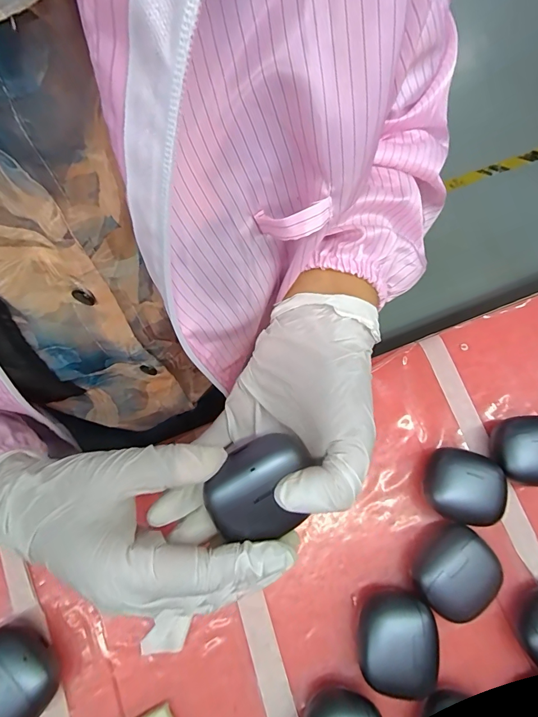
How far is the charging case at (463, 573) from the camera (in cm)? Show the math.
Edge pixels: (425, 542), (492, 601)
True size ≈ 6.1 cm
Size in pixels = √((492 − 425)² + (601 − 542)²) = 89 px
Focal length ≈ 380 px
Depth = focal length × true size ÷ size in pixels = 380 × 6.1 ÷ 89 = 26.0 cm
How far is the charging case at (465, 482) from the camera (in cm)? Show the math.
Edge pixels: (423, 487), (507, 488)
True size ≈ 6.2 cm
Size in pixels = √((507 − 423)² + (488 − 487)²) = 84 px
Depth = focal length × true size ÷ size in pixels = 380 × 6.2 ÷ 84 = 28.0 cm
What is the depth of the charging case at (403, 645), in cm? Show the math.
Edge pixels: (400, 589), (400, 699)
True size ≈ 7.2 cm
Size in pixels = 699 − 589 = 110 px
Depth = focal length × true size ÷ size in pixels = 380 × 7.2 ÷ 110 = 24.9 cm
